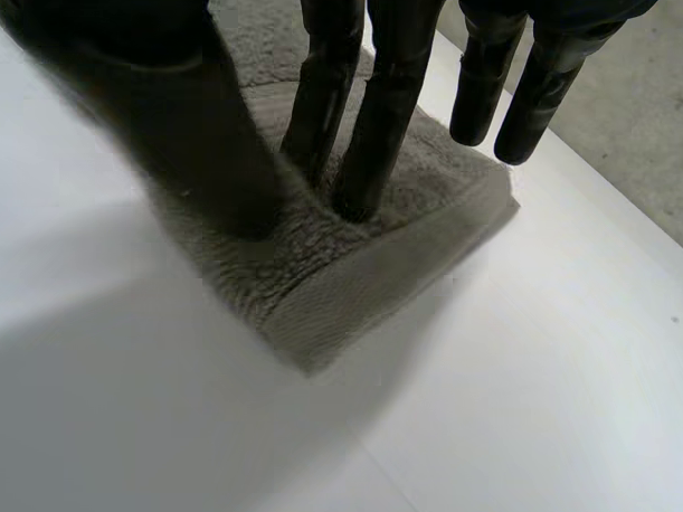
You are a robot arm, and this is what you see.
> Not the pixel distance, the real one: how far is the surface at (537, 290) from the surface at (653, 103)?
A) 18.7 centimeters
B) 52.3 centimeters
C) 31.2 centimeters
C
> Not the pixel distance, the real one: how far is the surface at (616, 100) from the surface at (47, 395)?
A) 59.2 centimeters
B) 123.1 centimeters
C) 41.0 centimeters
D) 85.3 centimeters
A
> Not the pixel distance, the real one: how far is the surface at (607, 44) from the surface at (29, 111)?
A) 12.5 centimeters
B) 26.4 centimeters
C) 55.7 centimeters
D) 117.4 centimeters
C
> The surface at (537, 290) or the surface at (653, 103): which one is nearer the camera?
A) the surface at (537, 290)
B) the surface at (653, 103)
A
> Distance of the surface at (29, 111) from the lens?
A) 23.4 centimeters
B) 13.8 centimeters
A
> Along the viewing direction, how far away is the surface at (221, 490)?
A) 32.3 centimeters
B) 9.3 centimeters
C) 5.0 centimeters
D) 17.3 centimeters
D
